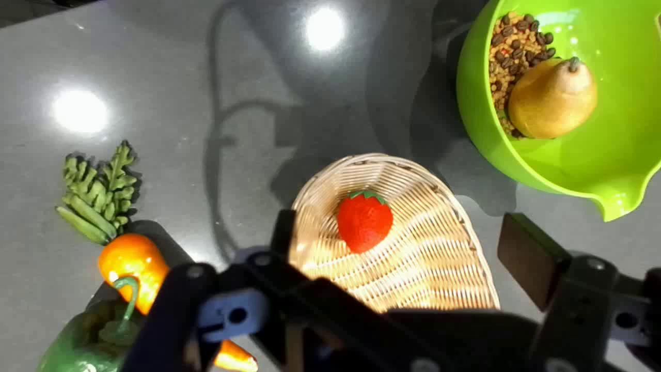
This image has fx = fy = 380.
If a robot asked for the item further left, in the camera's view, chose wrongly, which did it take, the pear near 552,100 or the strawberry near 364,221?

the pear

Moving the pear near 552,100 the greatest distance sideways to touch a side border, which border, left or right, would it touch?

left

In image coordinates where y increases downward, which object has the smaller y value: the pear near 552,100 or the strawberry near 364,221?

the pear

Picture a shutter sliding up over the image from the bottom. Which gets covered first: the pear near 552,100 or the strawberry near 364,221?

the strawberry

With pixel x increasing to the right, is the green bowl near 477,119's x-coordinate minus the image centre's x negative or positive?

positive

